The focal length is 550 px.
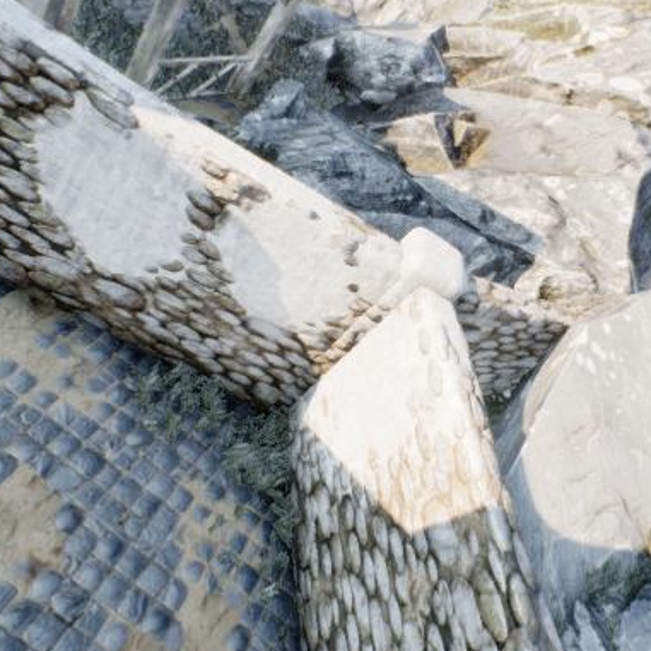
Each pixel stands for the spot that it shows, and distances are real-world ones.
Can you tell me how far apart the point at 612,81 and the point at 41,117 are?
11531 millimetres

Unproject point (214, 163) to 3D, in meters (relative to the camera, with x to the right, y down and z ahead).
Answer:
(-0.98, -1.50, 5.07)

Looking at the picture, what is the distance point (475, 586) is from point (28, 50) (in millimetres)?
5551

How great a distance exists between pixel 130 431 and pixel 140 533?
3.52ft

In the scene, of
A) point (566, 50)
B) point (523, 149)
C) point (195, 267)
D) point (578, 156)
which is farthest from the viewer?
point (566, 50)

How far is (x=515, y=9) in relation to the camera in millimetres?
19853

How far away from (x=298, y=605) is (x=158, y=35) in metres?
7.83

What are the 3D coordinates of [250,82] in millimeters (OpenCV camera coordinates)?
(-1491, -4978, 11043)

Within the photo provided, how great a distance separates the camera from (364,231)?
18.0 ft

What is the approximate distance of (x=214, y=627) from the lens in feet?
19.3

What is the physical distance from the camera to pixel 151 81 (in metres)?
8.92

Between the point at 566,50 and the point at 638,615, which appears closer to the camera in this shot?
the point at 638,615

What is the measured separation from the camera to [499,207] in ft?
29.8

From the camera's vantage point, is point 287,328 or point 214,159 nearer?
point 214,159

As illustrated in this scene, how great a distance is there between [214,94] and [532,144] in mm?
6563

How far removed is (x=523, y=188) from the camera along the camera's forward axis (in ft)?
30.0

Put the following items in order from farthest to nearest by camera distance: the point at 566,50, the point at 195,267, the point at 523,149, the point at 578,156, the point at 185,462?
the point at 566,50
the point at 523,149
the point at 578,156
the point at 185,462
the point at 195,267

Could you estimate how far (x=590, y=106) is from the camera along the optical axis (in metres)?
11.6

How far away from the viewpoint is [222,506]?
6.56m

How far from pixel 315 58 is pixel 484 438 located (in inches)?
470

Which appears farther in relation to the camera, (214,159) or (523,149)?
(523,149)

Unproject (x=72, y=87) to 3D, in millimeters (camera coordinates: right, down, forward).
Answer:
(-2084, -2020, 4790)

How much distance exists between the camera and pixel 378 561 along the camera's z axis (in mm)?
5378
